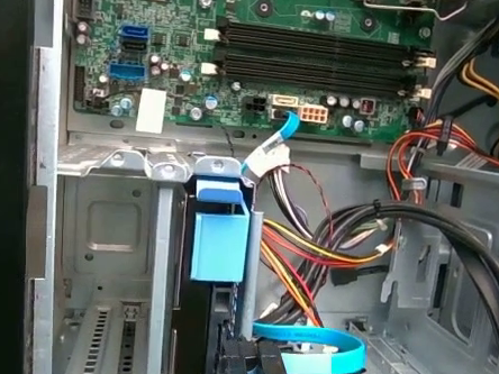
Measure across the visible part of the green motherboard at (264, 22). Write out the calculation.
True size ≈ 24.2 cm
Opposite edges: (74, 12), (430, 31)
Apparent size = √((430 − 74)² + (31 − 12)²) = 357 px
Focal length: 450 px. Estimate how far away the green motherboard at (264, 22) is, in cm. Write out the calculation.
Depth = focal length × true size / apparent size = 450 × 24.2 / 357 = 30.5 cm
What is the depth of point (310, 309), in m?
0.284
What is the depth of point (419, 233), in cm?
29.2
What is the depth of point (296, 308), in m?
0.274
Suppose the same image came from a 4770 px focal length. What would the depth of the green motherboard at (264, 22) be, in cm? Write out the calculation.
Depth = focal length × true size / apparent size = 4770 × 24.2 / 357 = 323.3 cm
